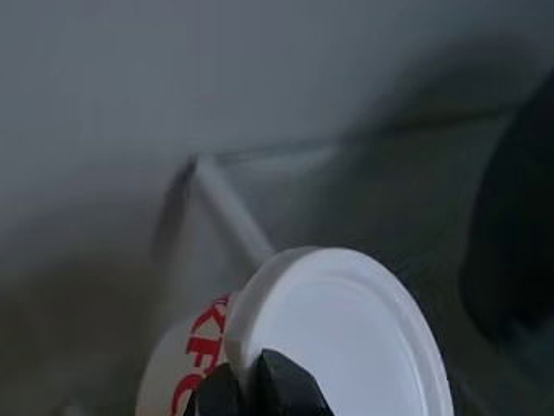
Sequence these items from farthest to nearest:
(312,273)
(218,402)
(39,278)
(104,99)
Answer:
(39,278) → (104,99) → (312,273) → (218,402)

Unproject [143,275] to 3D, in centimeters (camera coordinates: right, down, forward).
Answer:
(-5.3, 2.7, 25.8)

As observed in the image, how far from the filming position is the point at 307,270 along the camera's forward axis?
0.130 metres

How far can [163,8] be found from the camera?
0.156 meters

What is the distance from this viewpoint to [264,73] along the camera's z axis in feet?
0.654

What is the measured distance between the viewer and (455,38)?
0.246 m

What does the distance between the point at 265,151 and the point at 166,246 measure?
5.3 centimetres

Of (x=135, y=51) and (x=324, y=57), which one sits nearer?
(x=135, y=51)

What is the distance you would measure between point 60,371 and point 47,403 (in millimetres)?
38

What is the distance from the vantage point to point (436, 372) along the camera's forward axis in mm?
157

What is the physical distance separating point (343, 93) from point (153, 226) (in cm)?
8.0

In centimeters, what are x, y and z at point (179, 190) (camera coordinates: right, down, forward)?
(-3.3, -0.6, 22.4)

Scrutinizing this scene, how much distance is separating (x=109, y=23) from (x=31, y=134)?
0.117ft

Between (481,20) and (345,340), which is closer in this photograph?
(345,340)

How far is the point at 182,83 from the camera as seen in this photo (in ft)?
0.595

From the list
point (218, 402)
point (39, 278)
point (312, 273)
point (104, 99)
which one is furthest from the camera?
point (39, 278)

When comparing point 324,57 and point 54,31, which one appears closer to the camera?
point 54,31

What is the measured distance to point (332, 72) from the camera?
8.65 inches

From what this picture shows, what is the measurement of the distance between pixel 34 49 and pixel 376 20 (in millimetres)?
109

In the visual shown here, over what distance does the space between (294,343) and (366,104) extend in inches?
5.28

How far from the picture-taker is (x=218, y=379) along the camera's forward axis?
97 mm

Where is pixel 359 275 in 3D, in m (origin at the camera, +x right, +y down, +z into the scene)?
(0.017, 0.015, 0.144)

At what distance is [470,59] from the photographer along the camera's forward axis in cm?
26.5
